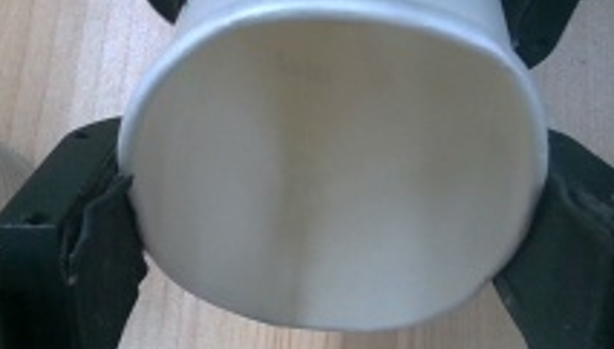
Please tell me the depth of the point at <361, 148> as seen from the camera. No need to be exact. Don't use digits.
eighty-five millimetres
Distance of the point at <471, 82> from the lens? No need to be exact. Don't use digits.
eighty millimetres
Give an estimate of the distance between the point at <589, 333> and the point at <471, 82>. No need to be exact. Don't use digits.
thirty-five millimetres
Let me know the depth of the point at <344, 206>. No need to be exact. Don't use digits.
ninety millimetres
Now find how far the point at <344, 206> is from the point at <494, 50>. No need to be exact. Don't use digits.
twenty-nine millimetres
